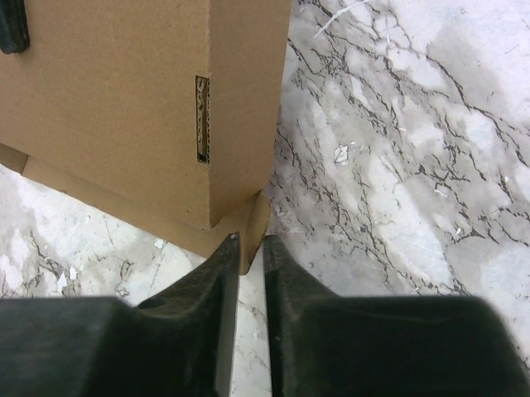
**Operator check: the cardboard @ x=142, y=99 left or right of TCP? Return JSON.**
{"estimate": "left"}

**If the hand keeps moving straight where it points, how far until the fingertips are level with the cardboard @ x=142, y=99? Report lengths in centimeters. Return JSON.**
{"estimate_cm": 2}

